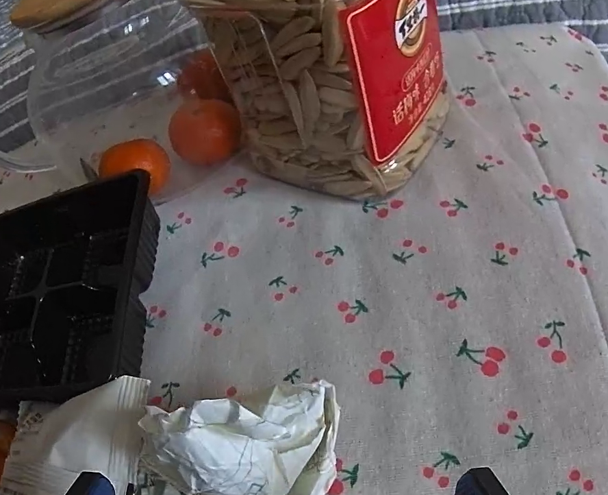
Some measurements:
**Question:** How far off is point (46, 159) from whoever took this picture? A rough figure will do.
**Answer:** Close to 33 cm.

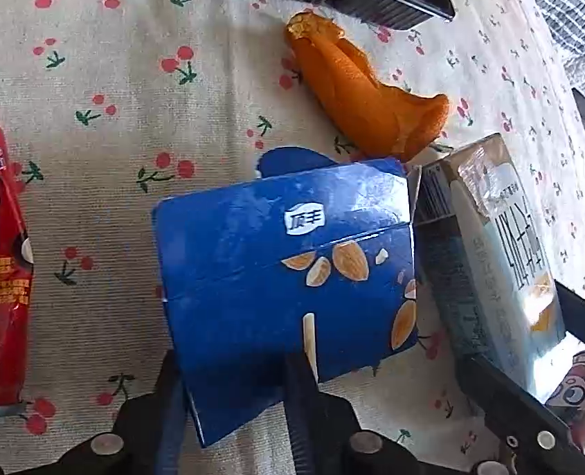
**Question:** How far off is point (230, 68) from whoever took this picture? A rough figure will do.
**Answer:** Close to 15 cm.

